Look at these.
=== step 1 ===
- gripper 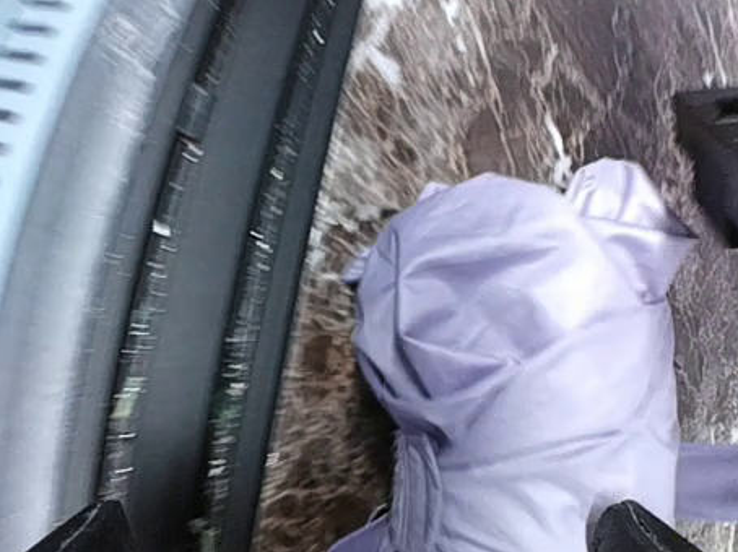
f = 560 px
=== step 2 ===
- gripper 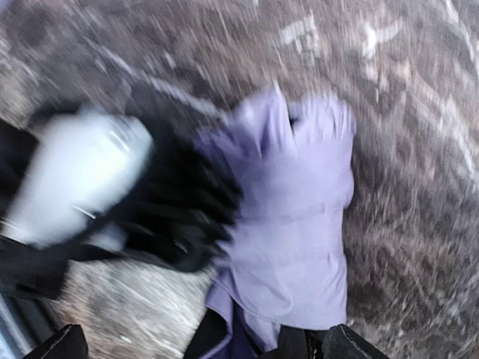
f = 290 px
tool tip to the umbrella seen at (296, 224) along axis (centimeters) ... 5
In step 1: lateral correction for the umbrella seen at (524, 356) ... right
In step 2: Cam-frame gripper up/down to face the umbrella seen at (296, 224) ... up
